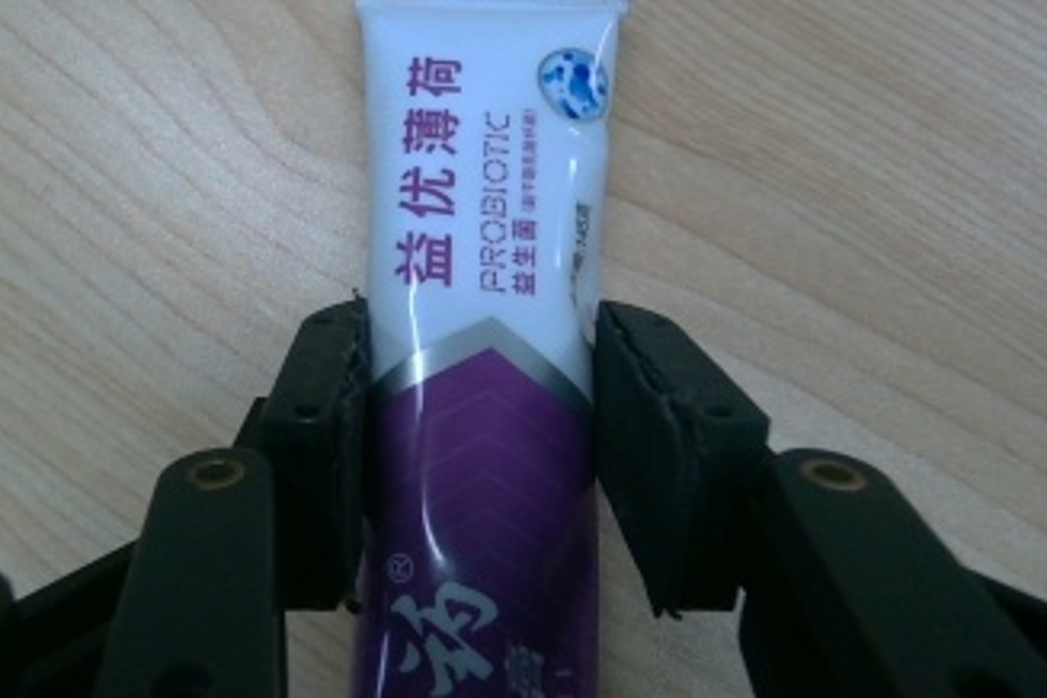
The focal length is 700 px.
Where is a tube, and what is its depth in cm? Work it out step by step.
Pixel: (488, 62)
Opposite edges: (372, 343), (587, 345)
Size in pixels = sqrt((587 - 372)^2 + (345 - 343)^2) = 215 px
Real size ≈ 2.7 cm
Depth = focal length * real size / size in pixels = 700 * 2.7 / 215 = 8.8 cm
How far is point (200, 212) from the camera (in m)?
0.118
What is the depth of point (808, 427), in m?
0.112
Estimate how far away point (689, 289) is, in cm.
11.6
